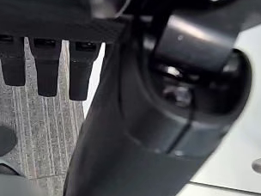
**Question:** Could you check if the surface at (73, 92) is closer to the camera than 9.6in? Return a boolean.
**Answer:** True

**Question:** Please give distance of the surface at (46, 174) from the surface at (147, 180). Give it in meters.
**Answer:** About 0.614m.

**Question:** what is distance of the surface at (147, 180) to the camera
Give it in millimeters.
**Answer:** Somewhere near 64mm.

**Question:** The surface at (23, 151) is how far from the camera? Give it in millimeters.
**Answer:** Maybe 591mm.

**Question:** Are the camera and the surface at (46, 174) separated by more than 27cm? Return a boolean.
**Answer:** True

